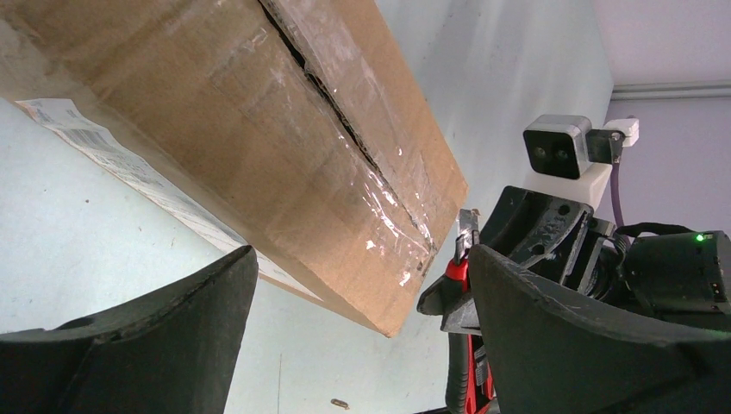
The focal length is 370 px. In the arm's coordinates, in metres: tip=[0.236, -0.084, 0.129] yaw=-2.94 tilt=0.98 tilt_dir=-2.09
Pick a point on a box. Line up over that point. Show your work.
Box: pixel (254, 95)
Spot straight below the gripper: (355, 249)
Offset right in the picture ≈ -0.041 m
Offset up in the picture ≈ 0.058 m
Picture right, in the arm's axes = (cos(yaw), sin(yaw)) = (cos(-2.94), sin(-2.94)) = (-0.980, -0.200)
Picture up, in the arm's axes = (-sin(yaw), cos(yaw)) = (0.200, -0.980)
Move = offset right × picture right + offset up × picture up = -0.041 × (-0.980, -0.200) + 0.058 × (0.200, -0.980) = (0.052, -0.049) m
Target = tip + move = (0.236, -0.084) + (0.052, -0.049) = (0.288, -0.133) m
Length of the move = √(0.052² + (-0.049)²) = 0.071 m
Already lined up (within 0.02 m)? 0.071 ≥ 0.02, so no
